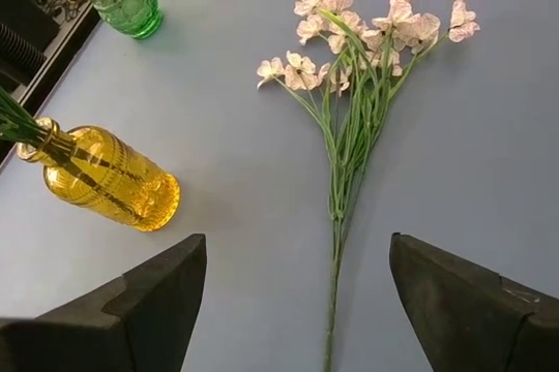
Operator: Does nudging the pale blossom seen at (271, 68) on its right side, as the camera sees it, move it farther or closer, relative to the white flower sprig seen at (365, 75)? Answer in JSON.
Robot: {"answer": "farther"}
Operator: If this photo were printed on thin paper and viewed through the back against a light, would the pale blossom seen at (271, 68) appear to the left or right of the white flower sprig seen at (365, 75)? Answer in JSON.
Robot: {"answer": "right"}
